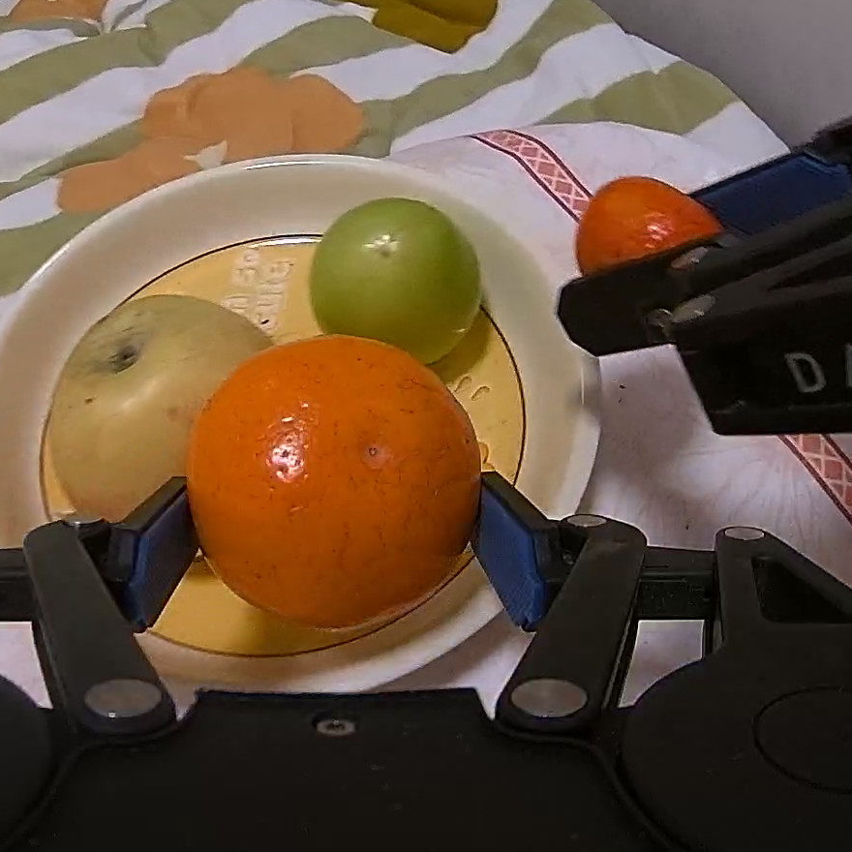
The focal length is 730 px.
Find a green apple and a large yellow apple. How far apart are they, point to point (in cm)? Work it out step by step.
Green apple: at (393, 272), depth ≈ 20.9 cm
Large yellow apple: at (135, 386), depth ≈ 17.3 cm
Gap in the image plane ≈ 7.3 cm
Depth gap = 20.9 - 17.3 = 3.6 cm
Distance = √(gap in the image plane² + depth gap²) = √(7.3² + 3.6²) = 8.1 cm
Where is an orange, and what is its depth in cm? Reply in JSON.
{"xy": [334, 465], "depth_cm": 12.5}
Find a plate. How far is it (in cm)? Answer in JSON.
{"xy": [231, 237], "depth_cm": 28.3}
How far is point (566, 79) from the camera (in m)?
0.597
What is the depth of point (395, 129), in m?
0.633
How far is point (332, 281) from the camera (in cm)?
21.8
